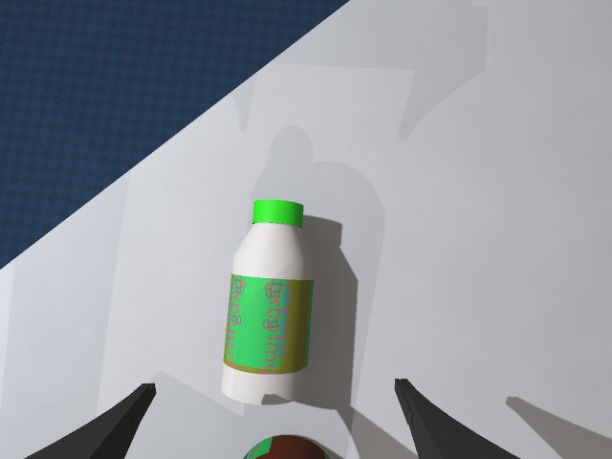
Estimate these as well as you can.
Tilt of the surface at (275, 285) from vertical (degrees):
78
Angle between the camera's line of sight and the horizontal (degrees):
84
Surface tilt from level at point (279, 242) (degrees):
31
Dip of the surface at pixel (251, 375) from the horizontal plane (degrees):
10
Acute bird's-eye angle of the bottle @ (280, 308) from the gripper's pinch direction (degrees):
85
